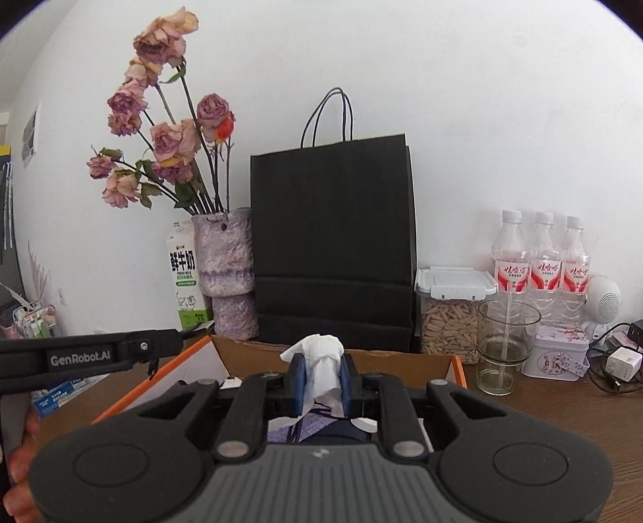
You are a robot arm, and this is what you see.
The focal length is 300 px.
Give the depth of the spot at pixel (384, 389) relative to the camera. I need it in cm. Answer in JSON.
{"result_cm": 8.7}
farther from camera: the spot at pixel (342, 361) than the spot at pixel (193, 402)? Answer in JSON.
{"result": true}
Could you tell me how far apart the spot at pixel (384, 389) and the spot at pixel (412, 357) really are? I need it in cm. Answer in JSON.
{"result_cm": 25.1}
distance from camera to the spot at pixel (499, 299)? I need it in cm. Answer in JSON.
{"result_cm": 35.7}
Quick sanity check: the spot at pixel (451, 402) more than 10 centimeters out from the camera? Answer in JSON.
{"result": false}
